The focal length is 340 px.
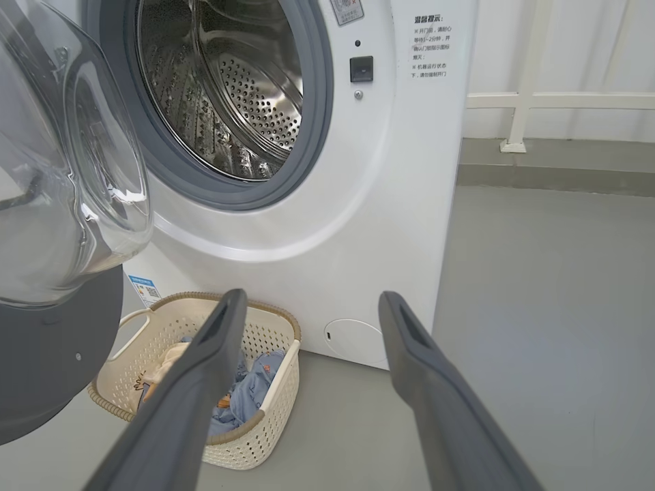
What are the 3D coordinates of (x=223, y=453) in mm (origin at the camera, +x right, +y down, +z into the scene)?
(-121, 243, 385)

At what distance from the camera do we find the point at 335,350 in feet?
1.81

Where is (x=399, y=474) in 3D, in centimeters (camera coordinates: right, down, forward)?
(9.2, 29.4, 44.0)

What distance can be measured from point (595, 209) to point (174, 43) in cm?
105.4

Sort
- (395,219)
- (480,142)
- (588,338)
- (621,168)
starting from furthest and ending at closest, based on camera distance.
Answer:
(480,142) → (621,168) → (588,338) → (395,219)

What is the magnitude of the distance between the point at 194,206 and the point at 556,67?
105.1 centimetres

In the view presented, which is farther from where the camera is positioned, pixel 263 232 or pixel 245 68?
pixel 245 68

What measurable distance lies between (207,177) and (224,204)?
0.06 meters

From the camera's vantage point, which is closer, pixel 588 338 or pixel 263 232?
pixel 263 232

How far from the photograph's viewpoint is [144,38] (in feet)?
1.45

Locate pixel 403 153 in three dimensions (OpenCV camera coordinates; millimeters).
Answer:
(71, -87, 328)

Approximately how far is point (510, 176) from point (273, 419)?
952 millimetres

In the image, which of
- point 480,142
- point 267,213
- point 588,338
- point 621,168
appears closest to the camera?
point 267,213

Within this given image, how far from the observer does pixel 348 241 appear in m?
0.41

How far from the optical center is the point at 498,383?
534 millimetres

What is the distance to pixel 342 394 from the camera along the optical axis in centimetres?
53.7

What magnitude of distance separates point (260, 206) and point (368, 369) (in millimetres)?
323

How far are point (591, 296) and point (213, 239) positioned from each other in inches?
27.56

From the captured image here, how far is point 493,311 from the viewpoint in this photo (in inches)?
25.78

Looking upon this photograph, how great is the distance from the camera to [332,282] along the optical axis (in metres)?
0.46

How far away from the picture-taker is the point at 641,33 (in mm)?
857

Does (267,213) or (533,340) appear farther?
(533,340)

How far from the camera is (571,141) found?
110.6cm
